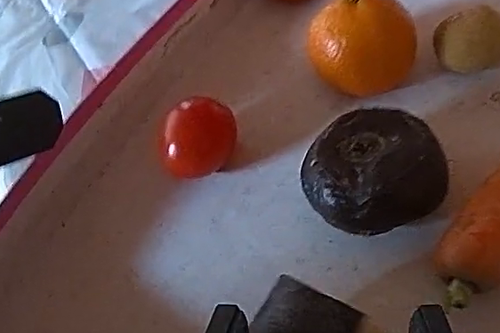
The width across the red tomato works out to 2.7 centimetres.
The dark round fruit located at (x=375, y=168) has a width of 4.3 centimetres.
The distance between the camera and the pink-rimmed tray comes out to 18.3 centimetres.
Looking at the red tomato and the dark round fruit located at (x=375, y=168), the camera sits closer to the dark round fruit.
